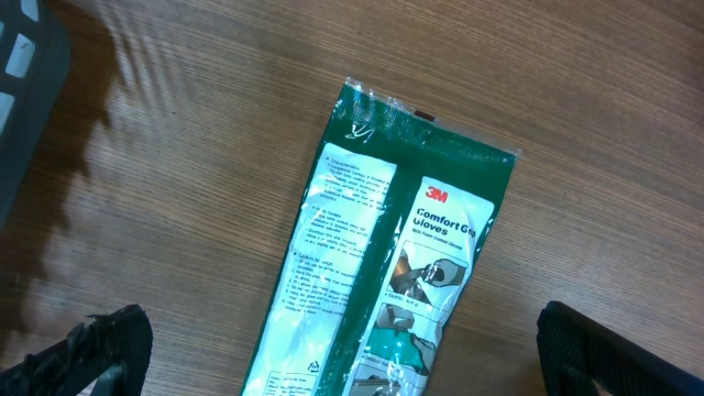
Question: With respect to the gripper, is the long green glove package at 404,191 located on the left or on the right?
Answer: right

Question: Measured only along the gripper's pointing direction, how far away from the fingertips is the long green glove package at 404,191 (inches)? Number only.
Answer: 6.0

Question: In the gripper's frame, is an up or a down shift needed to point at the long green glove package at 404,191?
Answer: down

